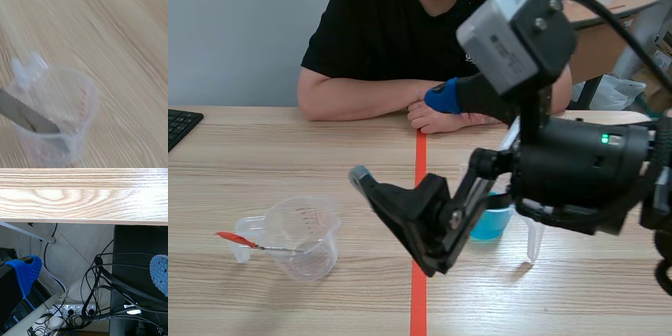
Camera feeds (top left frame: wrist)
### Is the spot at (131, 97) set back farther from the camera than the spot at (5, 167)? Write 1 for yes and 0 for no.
1

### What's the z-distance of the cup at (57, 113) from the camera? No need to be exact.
41 centimetres

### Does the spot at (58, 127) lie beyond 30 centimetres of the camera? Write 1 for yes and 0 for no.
1

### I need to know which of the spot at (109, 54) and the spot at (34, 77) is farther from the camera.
The spot at (109, 54)

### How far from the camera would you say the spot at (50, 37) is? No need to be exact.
52 centimetres

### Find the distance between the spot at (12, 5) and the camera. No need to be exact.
57 centimetres

